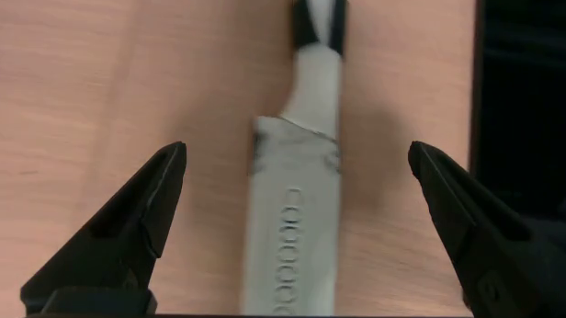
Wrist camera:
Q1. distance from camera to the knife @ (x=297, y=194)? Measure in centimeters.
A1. It's roughly 15.6cm from the lens.

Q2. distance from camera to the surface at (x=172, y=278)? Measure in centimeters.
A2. It's roughly 15.6cm from the lens.

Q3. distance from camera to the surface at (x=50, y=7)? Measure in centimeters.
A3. It's roughly 18.3cm from the lens.

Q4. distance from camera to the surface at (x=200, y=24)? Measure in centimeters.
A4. It's roughly 18.9cm from the lens.

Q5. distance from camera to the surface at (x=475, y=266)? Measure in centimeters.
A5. It's roughly 8.5cm from the lens.

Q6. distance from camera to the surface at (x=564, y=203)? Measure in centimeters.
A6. It's roughly 17.6cm from the lens.

